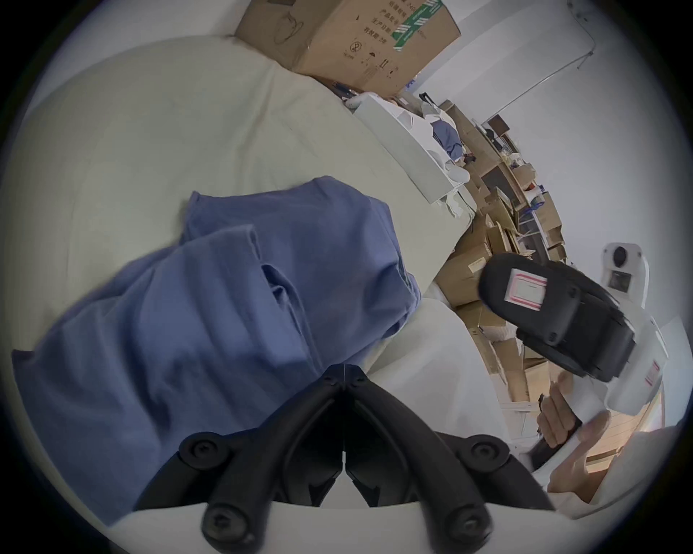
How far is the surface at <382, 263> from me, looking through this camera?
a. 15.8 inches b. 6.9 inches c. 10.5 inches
b
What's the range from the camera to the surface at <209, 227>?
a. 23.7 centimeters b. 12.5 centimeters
b
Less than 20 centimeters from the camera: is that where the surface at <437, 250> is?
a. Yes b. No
b
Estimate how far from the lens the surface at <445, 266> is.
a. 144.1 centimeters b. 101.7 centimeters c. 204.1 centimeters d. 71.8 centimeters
b
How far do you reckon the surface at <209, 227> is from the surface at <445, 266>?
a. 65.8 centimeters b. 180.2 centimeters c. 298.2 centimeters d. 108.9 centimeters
d
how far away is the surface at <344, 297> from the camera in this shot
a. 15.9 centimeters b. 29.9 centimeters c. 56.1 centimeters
a
